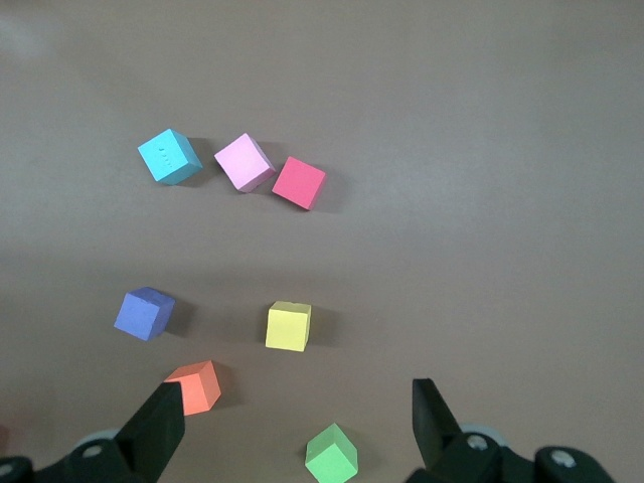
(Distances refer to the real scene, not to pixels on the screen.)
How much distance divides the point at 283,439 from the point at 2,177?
658mm

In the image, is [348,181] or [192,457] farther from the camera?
[192,457]

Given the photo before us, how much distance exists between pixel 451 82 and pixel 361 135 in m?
0.160

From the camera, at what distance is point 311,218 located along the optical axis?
63.1 cm

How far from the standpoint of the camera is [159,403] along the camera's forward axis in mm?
129

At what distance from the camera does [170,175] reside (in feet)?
1.932

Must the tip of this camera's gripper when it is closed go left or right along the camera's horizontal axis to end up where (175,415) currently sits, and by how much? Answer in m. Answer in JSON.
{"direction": "left", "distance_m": 0.044}

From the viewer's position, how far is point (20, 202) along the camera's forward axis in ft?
2.177

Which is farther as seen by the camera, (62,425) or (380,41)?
(62,425)

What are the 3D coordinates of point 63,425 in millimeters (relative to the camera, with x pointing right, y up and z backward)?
(-462, -323, -684)

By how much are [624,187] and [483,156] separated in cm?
21.9

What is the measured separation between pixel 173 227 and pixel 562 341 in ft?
2.160

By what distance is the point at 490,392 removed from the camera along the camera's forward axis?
628mm

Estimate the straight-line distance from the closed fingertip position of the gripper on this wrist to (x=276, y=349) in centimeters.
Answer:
50.4

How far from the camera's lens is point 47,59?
64.5 cm

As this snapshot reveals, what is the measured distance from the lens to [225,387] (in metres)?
0.659

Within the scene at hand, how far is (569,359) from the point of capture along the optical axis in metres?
0.616

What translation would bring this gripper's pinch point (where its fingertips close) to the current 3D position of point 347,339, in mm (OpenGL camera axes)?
(49, -99, -476)

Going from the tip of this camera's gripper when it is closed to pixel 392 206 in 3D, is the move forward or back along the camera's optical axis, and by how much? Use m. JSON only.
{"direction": "forward", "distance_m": 0.457}

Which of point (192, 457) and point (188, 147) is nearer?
point (188, 147)

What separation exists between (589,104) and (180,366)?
780 millimetres

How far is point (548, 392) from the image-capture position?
2.038 ft

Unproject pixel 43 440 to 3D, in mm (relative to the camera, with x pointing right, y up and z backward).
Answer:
(-500, -352, -688)

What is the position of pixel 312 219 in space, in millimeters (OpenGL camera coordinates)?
(-19, 38, -631)

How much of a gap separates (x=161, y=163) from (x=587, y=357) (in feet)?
2.390
